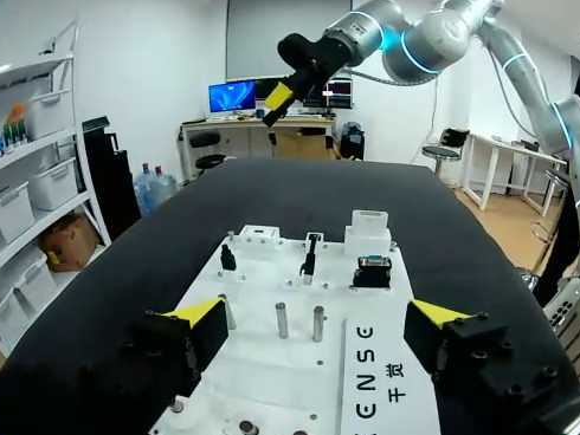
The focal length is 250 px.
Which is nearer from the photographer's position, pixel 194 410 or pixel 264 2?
pixel 194 410

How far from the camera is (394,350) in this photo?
7.08 inches

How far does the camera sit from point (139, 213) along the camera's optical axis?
164.2 cm

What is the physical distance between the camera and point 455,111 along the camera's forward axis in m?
2.144

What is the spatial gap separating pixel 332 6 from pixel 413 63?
112.69 inches

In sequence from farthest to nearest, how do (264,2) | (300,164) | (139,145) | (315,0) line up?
(264,2) > (315,0) > (139,145) > (300,164)

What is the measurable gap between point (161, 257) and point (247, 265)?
0.467ft

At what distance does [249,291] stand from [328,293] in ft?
0.285

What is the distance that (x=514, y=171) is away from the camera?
2.210 metres

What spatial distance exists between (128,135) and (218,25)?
1921mm

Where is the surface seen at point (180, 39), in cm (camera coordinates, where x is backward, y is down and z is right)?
(-191.9, -181.8, -119.5)

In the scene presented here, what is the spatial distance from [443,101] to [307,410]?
2981 mm

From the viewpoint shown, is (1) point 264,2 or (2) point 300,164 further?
(1) point 264,2

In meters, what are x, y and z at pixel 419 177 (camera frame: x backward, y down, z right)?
(-0.634, -0.112, 0.366)

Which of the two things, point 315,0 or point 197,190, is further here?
point 315,0

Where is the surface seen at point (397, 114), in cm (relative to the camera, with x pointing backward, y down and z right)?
(-239.6, -114.6, 116.0)

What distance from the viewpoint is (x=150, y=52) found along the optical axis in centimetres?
163.7

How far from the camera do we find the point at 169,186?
5.906ft

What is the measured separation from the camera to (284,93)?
1.065 ft

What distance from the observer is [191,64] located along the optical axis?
7.207ft

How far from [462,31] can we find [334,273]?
1.461ft

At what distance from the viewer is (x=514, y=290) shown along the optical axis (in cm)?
21.5

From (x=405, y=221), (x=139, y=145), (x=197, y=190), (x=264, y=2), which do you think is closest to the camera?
(x=405, y=221)
